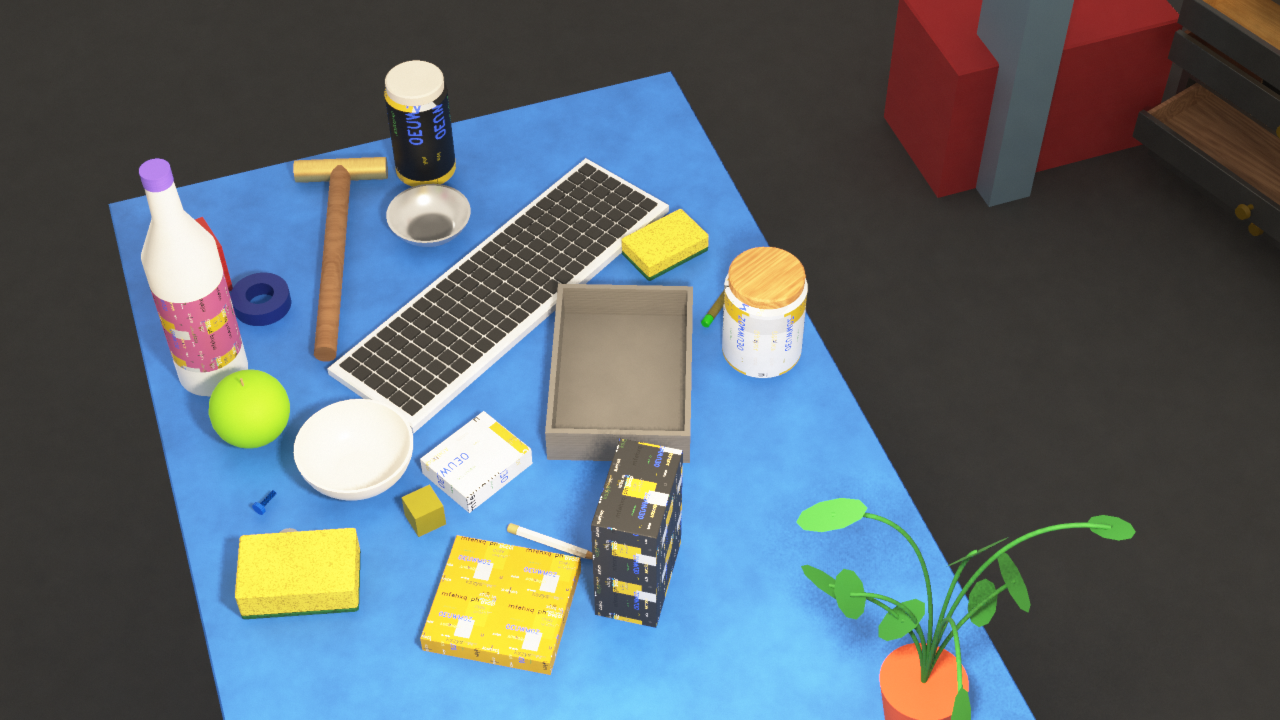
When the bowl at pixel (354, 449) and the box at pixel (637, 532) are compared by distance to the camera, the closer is the box.
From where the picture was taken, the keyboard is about 2.0 m away.
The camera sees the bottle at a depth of 1.8 m.
